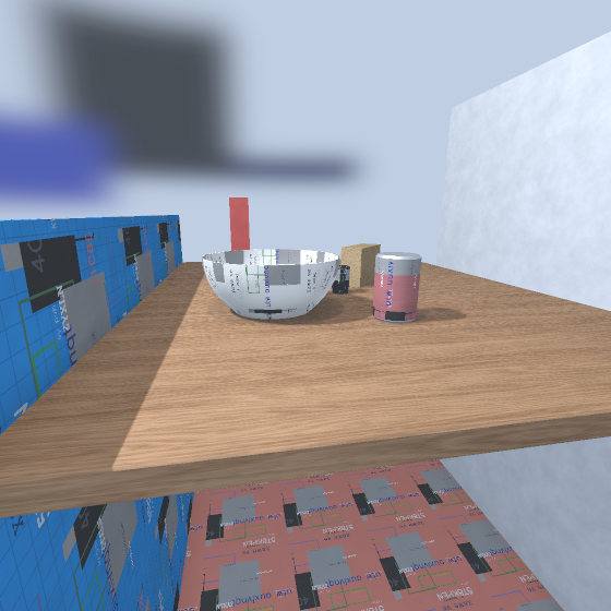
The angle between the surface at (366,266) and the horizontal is 90°.
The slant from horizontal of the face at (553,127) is 90°.
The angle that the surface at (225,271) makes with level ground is 83°.
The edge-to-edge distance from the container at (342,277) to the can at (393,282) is 15.4 cm.
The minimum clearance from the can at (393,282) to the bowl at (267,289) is 6.2 cm.
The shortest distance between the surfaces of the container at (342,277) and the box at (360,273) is 5.2 cm.
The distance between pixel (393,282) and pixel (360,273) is 28.8 cm.
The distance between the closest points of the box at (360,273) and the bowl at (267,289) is 14.2 cm.
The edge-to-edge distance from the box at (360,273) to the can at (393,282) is 21.5 cm.
